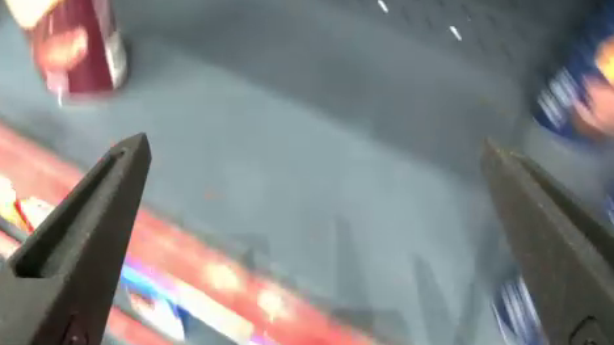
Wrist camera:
> Need depth of the surface at column 87, row 29 from the camera.
Depth: 0.286 m.
> Give a pixel on the red shelf lip, and its distance along the optical axis in metres.
column 197, row 281, 0.268 m
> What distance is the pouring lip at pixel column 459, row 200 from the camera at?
The camera can't see the pouring lip from here.
